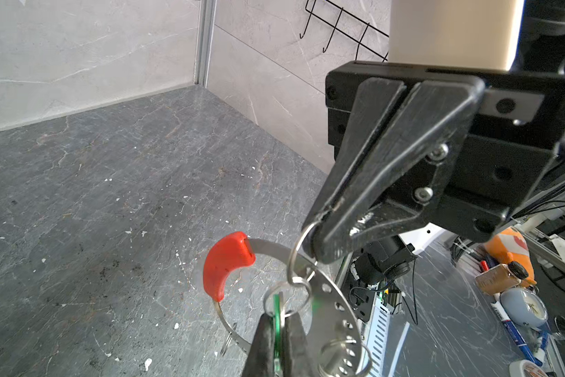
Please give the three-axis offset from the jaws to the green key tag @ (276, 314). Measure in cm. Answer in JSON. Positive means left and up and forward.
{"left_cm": 0.1, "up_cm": 0.8, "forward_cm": 0.0}

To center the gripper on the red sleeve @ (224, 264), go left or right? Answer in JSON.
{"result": "left"}

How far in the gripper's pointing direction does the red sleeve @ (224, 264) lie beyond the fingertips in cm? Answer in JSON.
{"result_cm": 3.1}

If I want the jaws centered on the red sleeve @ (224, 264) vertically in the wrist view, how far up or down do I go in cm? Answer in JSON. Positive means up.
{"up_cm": 0.4}

